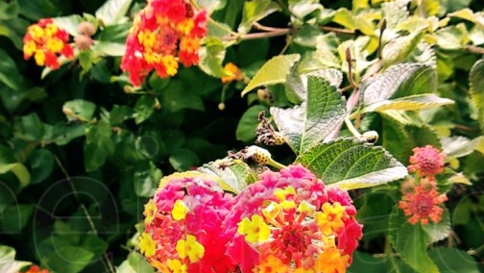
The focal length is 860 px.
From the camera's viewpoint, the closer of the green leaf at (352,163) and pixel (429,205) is the green leaf at (352,163).
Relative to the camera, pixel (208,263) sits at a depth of 29.0 centimeters.
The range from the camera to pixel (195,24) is 38.0 centimeters.
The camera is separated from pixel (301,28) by 42.5 centimeters.
